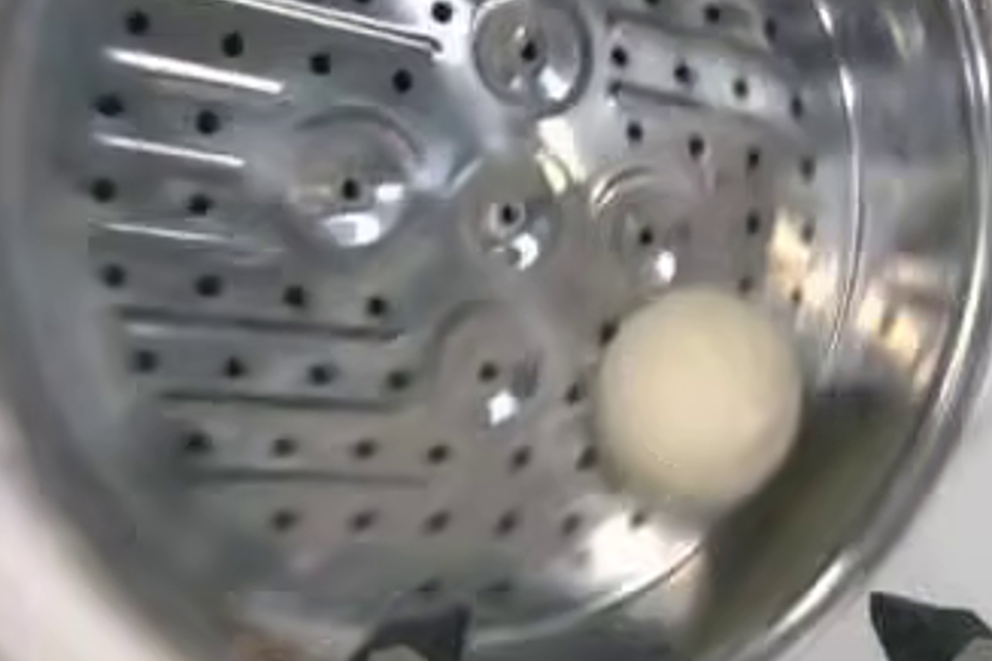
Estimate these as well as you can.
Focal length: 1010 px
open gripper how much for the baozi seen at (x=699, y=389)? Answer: roughly 7.2 centimeters
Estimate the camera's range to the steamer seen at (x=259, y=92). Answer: roughly 28.6 centimeters
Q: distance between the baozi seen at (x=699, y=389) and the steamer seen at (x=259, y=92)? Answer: roughly 15.6 centimeters
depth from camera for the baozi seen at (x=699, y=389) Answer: roughly 31.5 centimeters
